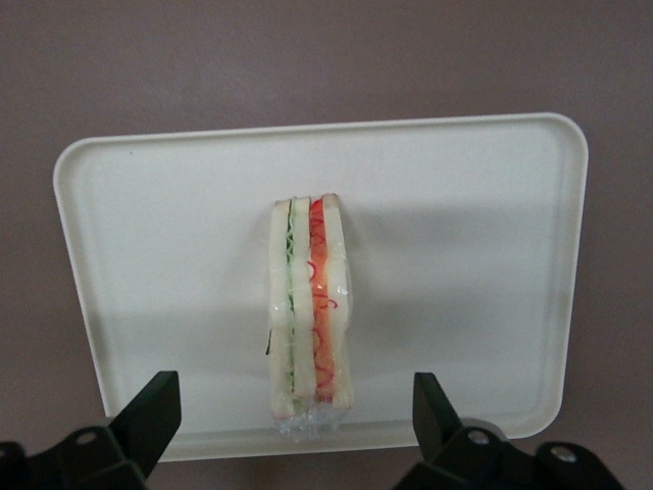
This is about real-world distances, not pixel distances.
Input: How much distance lies between the spot at (443, 456) and the spot at (342, 306), point to point?
Output: about 14.4 cm
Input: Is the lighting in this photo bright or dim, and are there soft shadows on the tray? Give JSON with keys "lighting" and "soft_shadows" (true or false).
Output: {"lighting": "dim", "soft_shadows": true}
Input: Find the depth of the sandwich at (309, 311).
Output: about 23.7 cm
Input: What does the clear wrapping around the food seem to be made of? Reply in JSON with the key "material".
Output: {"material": "plastic"}
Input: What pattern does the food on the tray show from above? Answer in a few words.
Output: Lengthwise white, green and red stripes
Input: Of the tray at (459, 265) and the spot at (342, 306), which is a longer way from the camera?
Output: the tray at (459, 265)
Input: Let me check the distance from the tray at (459, 265) to the sandwich at (309, 311).
Output: about 13.7 cm
